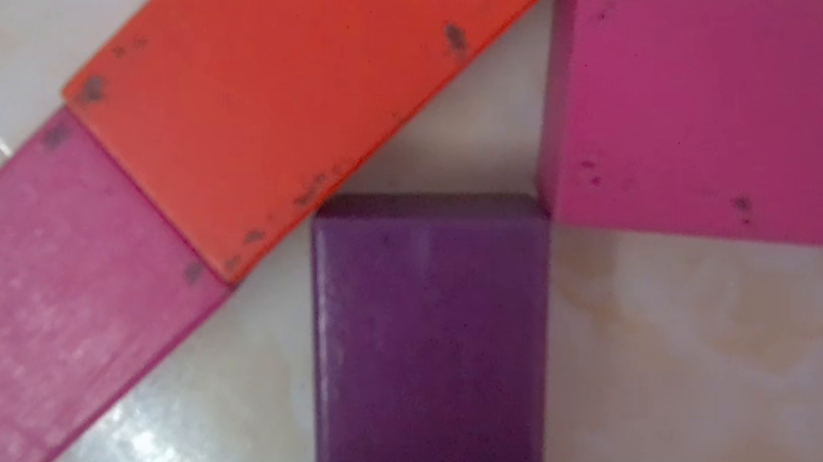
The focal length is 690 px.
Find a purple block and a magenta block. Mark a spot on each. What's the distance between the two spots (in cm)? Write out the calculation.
Purple block: at (427, 266), depth ~ 8.2 cm
Magenta block: at (52, 291), depth ~ 8.4 cm
Difference across the image ~ 4.6 cm
Depth difference = 8.4 - 8.2 = 0.2 cm
Straight-line distance = sqrt(difference across the image**2 + depth difference**2) = sqrt(4.6**2 + 0.2**2) = 4.6 cm
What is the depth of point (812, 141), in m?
0.082
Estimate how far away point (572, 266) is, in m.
0.097
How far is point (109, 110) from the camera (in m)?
0.081
